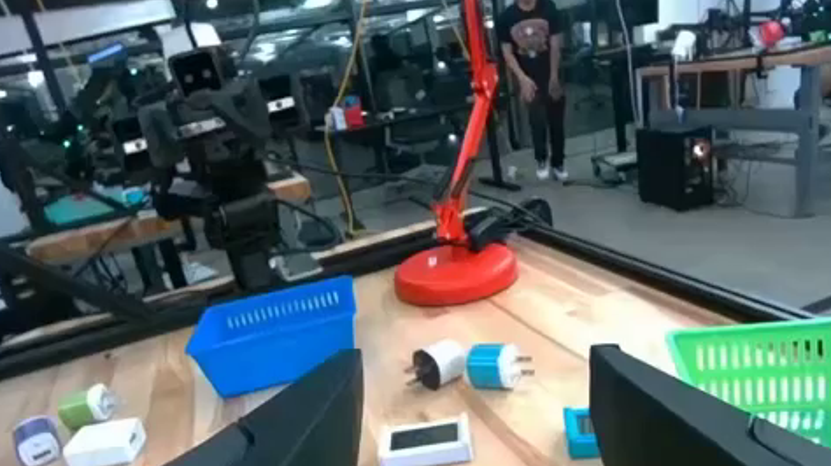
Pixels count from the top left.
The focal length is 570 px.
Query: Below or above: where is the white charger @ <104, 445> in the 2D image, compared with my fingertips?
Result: In the 2D image, the white charger @ <104, 445> is below the fingertips.
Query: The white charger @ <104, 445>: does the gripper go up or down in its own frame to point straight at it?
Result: Go down.
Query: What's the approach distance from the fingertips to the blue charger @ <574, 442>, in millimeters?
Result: 204 millimeters along the approach axis.
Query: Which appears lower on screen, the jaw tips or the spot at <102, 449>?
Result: The spot at <102, 449> is lower in the 2D image.
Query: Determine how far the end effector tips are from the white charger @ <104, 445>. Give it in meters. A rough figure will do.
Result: Distance is 0.44 meters.
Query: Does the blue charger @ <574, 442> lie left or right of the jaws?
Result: Right for the blue charger @ <574, 442>.
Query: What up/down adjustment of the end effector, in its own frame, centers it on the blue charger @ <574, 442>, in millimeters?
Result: Move 166 millimeters down.
